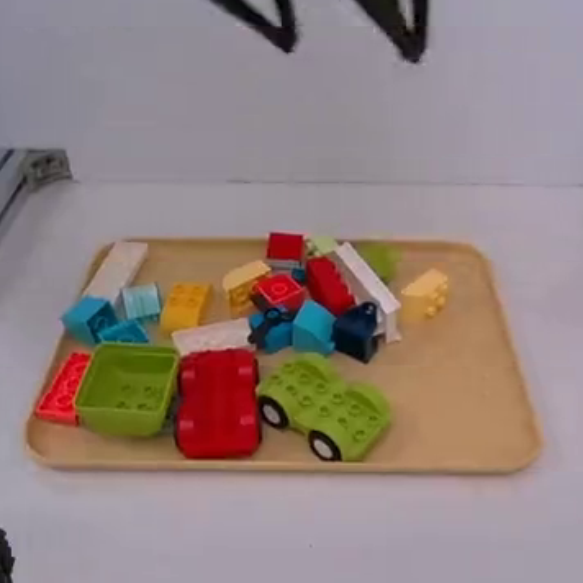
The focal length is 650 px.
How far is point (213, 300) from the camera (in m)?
0.59
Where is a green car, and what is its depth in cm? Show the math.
Pixel: (341, 416)
Edges: (272, 373), (374, 441)
Span in pixels = sqrt((374 - 272)^2 + (441 - 373)^2) = 123 px
Actual span ≈ 9.4 cm
Depth = focal length * actual span / span in pixels = 650 * 9.4 / 123 = 49.7 cm
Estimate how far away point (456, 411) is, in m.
0.50
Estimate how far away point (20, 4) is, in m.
0.61
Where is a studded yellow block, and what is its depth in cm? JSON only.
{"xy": [239, 280], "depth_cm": 56.1}
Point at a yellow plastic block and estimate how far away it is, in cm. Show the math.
Pixel: (185, 305)
Edges: (164, 301), (202, 314)
Span in pixels = sqrt((202 - 164)^2 + (314 - 301)^2) = 40 px
Actual span ≈ 3.6 cm
Depth = focal length * actual span / span in pixels = 650 * 3.6 / 40 = 58.5 cm
